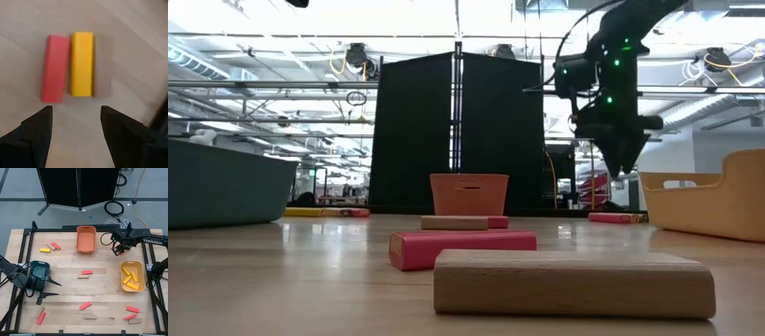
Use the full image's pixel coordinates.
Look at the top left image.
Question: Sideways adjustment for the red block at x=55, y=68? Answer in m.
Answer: 0.020 m left.

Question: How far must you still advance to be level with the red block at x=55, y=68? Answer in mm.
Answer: ~77 mm.

